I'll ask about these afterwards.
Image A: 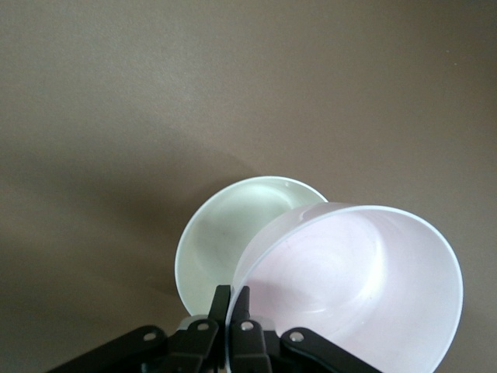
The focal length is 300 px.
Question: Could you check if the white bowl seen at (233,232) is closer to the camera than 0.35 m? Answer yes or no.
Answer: yes

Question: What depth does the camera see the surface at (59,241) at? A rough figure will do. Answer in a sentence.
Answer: It's roughly 0.21 m from the lens.

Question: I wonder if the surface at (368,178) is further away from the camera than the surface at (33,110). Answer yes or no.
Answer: yes

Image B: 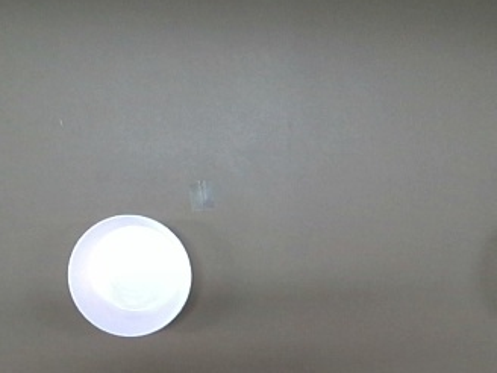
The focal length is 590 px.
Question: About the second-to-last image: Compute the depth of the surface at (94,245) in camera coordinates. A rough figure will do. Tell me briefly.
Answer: Estimated at 0.21 m.

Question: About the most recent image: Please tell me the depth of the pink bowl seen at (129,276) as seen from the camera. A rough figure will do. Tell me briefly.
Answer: 0.59 m or so.

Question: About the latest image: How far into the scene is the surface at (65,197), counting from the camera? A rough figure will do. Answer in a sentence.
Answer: It's roughly 0.59 m from the lens.

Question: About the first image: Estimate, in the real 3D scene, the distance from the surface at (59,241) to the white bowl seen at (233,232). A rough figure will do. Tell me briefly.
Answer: ~0.12 m

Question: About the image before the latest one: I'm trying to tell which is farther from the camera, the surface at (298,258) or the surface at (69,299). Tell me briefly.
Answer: Looks like the surface at (69,299).

